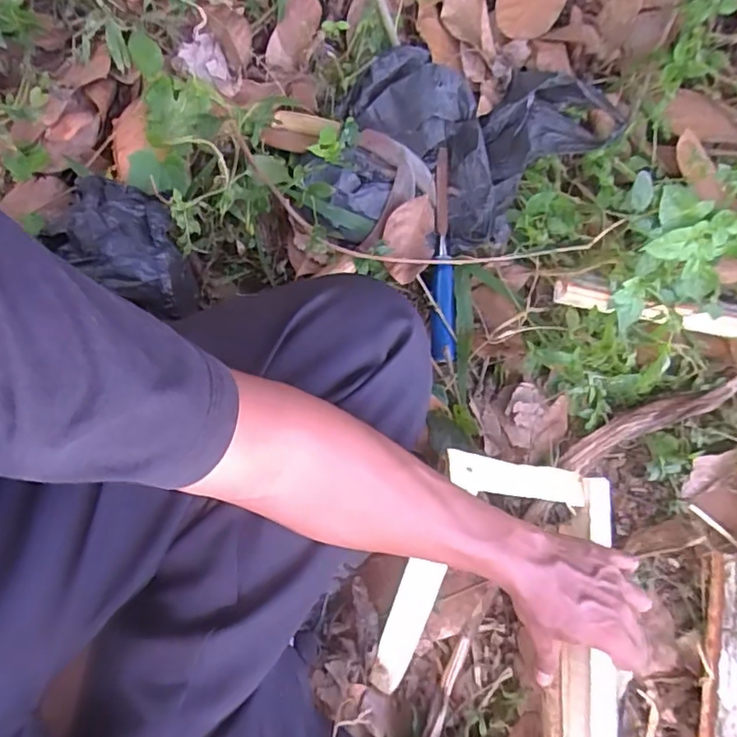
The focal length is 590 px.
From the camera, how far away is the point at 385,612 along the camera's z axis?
51.8cm

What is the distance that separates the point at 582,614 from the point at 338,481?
0.246m

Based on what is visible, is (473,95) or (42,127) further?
(473,95)

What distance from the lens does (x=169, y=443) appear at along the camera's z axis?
10.41 inches

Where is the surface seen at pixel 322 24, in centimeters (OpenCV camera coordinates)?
(-4.6, -34.9, 59.3)

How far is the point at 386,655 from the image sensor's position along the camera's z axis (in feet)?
1.673

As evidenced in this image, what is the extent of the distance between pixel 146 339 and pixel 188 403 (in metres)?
0.034

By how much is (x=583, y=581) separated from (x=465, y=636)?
124mm

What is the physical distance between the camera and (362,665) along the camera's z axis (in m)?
0.516

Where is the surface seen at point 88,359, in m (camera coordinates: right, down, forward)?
(-0.111, -0.004, 0.231)

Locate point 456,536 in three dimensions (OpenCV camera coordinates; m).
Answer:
(0.060, 0.113, 0.395)

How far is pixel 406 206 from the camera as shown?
1.927ft

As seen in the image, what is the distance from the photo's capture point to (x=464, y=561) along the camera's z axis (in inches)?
16.19

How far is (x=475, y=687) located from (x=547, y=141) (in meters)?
0.530

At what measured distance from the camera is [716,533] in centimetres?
56.5

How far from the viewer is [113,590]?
40.5 centimetres

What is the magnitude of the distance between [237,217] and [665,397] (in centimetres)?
46.5

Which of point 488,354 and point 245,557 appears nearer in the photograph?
point 245,557

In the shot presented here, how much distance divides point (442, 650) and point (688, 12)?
0.668 m

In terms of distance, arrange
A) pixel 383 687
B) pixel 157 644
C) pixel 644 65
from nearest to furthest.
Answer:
pixel 157 644 → pixel 383 687 → pixel 644 65

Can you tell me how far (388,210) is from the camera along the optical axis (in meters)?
0.594

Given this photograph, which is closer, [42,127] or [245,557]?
[245,557]

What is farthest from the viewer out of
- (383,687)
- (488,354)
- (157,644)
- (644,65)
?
(644,65)
